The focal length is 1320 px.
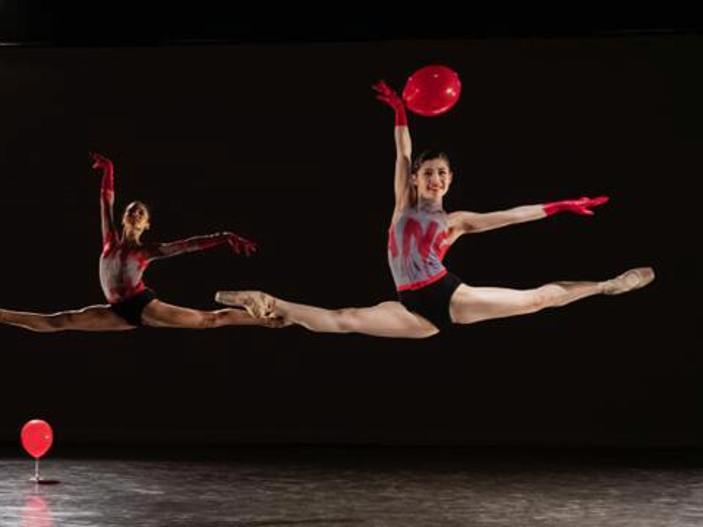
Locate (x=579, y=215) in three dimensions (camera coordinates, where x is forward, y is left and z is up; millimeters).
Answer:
(8814, -1512, 316)

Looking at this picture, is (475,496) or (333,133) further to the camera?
(333,133)

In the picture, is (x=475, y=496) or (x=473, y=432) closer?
(x=475, y=496)

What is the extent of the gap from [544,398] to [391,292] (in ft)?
4.09

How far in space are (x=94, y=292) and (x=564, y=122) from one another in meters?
3.37

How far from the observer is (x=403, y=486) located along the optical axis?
725 cm

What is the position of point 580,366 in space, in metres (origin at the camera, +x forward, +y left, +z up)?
(8.77, -1.51, -0.68)

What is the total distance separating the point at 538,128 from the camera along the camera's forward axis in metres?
8.89

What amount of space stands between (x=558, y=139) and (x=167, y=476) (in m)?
3.44

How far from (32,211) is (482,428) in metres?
3.42

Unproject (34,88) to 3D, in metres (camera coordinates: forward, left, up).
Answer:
(9.19, 2.21, 1.22)

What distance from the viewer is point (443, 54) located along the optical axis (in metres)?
8.91

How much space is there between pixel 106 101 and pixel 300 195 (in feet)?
4.94

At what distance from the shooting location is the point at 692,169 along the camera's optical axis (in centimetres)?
881

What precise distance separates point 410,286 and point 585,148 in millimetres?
1594

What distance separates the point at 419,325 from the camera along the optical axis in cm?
849

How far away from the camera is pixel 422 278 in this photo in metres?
8.19

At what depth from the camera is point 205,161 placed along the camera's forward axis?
357 inches

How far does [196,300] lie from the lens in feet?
29.3

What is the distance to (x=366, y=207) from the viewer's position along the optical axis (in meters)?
8.89

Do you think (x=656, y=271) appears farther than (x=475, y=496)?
Yes
